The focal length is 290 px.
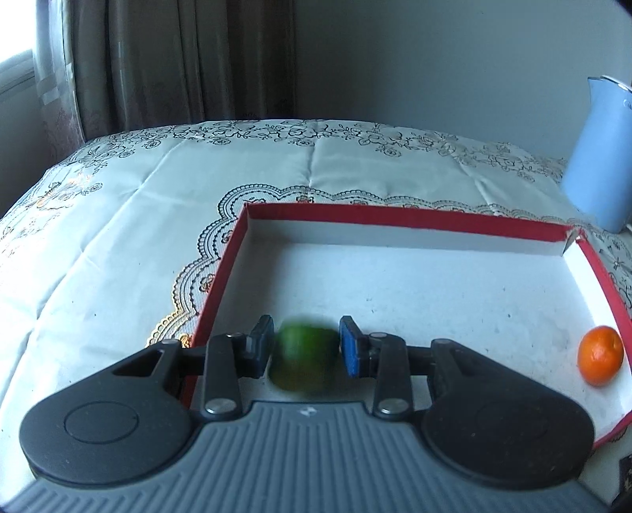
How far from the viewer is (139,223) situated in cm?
25.2

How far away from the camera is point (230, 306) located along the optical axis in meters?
0.174

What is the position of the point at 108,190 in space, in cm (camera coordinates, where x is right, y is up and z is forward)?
(-24.9, 7.5, 30.0)

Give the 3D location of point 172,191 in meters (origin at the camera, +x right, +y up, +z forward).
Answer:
(-0.147, 0.064, 0.291)

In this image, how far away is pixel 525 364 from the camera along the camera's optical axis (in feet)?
0.482

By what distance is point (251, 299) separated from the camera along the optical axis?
0.187m

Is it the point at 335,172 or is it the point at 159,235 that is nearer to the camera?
the point at 159,235

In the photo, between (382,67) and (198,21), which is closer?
(198,21)

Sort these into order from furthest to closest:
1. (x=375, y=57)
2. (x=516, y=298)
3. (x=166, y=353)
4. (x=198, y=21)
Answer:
(x=375, y=57) > (x=198, y=21) > (x=516, y=298) > (x=166, y=353)

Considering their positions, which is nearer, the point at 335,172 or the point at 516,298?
the point at 516,298

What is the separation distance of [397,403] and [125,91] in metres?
0.704

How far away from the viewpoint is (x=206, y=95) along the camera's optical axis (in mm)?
718

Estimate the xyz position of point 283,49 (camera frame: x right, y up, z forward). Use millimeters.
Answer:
(-98, 783, 951)

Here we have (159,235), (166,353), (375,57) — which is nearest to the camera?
(166,353)

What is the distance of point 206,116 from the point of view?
75.3 centimetres

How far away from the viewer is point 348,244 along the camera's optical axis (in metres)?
0.225

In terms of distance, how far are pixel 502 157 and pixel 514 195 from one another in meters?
0.149

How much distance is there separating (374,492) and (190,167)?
0.362 m

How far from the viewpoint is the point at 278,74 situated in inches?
39.51

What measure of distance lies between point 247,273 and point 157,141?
33.5cm

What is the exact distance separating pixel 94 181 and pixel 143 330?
282 millimetres

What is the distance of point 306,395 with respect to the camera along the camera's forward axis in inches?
5.43

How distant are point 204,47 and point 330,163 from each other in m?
0.619
